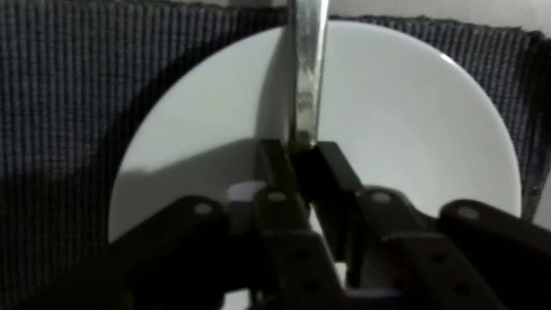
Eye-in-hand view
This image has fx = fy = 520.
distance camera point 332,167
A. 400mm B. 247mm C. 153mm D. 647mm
C
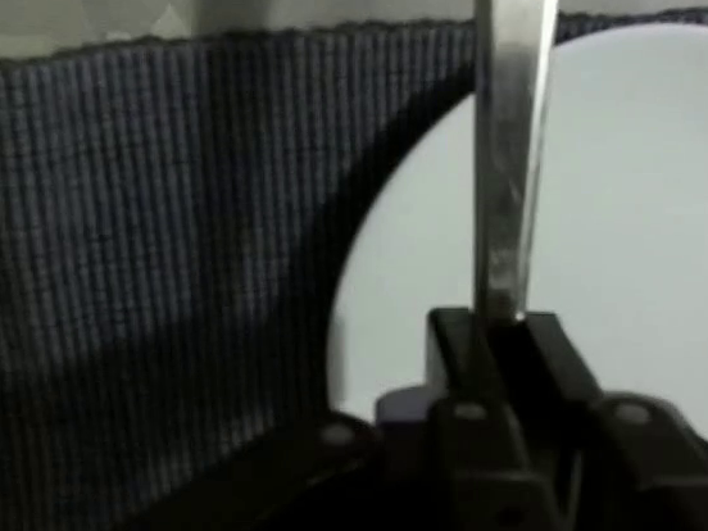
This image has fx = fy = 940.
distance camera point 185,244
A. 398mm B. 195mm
B
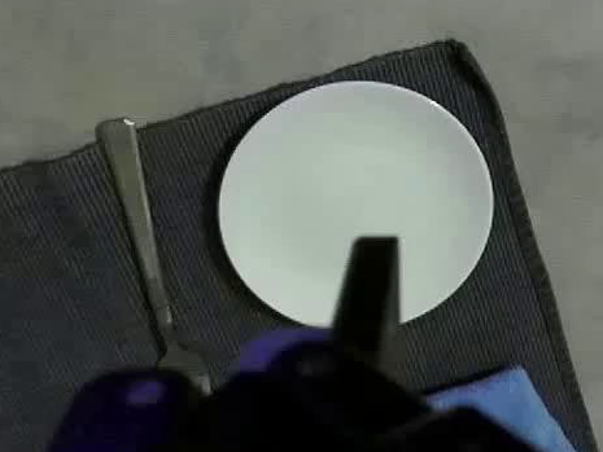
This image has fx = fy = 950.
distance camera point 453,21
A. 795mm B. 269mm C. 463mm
C
